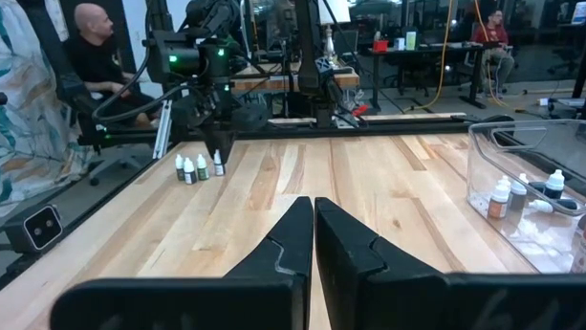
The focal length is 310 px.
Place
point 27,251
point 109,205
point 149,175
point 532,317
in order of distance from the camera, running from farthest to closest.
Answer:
point 149,175, point 109,205, point 27,251, point 532,317

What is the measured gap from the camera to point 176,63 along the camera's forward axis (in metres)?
0.45

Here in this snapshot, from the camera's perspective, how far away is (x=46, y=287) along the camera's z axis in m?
0.33

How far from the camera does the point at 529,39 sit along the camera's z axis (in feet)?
11.50

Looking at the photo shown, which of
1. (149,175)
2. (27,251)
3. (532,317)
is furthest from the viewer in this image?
(149,175)

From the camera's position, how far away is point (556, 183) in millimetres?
415

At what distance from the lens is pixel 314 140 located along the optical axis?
2.451 ft

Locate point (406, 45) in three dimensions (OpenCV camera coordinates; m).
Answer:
(1.164, -1.223, 3.231)

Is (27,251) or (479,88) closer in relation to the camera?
(27,251)

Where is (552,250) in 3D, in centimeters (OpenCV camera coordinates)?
(28.5, 9.4, 34.8)

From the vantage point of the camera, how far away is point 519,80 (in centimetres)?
367.5

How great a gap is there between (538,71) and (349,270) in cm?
465.1

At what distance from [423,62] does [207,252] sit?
365.0 centimetres

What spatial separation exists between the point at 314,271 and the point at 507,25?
4.25 m

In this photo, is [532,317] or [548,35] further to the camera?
[548,35]

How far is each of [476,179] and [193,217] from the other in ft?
1.31

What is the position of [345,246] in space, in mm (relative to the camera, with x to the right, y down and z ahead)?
(12, 19, 74)

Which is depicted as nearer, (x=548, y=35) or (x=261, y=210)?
(x=261, y=210)

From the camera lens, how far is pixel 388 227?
0.41 metres

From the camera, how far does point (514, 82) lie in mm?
3696

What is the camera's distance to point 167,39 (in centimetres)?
45.7

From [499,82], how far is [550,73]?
25.51 inches

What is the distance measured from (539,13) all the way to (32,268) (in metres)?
4.61
